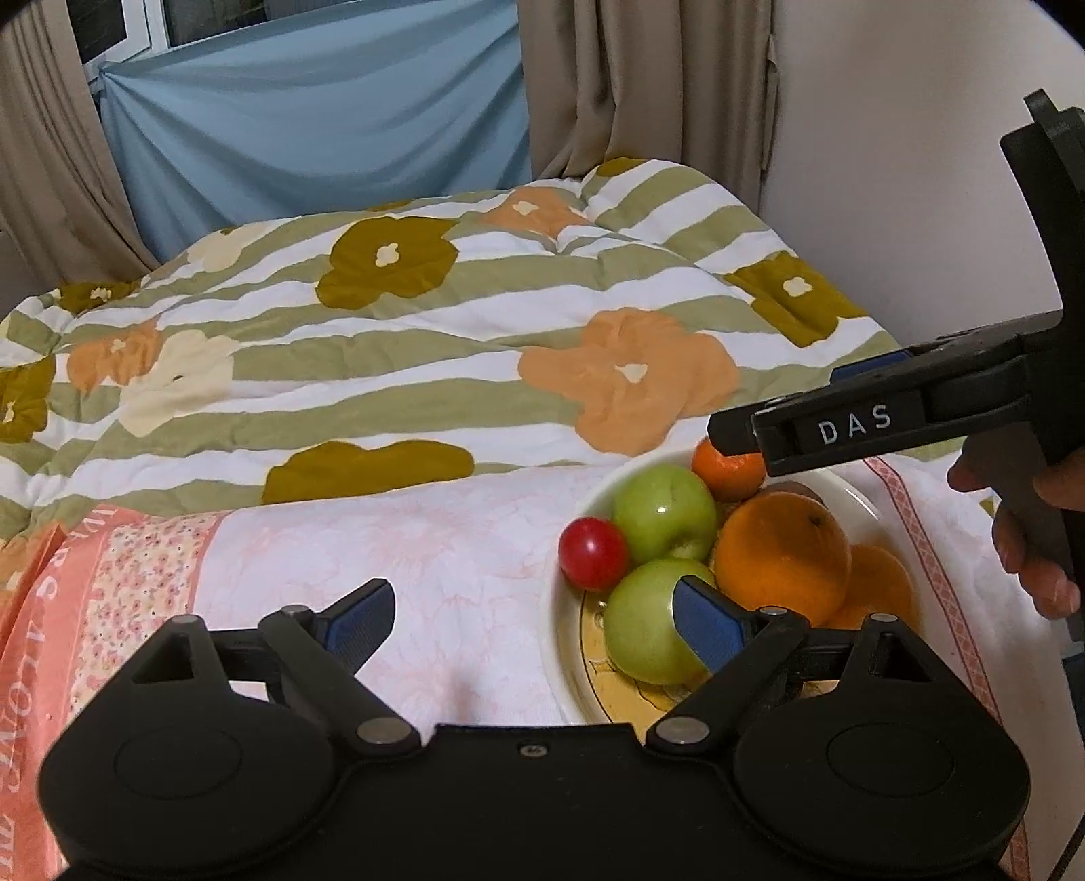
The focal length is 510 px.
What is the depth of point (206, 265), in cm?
89.8
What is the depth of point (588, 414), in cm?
58.6
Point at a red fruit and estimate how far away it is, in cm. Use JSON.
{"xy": [593, 553], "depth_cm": 21.3}
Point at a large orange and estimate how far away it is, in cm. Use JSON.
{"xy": [782, 555], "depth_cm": 17.5}
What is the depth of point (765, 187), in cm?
111.4
